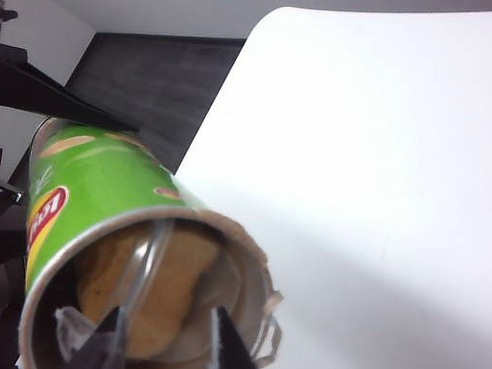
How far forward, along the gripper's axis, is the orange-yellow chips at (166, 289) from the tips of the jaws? 0.024m
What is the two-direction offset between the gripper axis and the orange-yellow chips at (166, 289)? left by 0.004m, then down by 0.021m
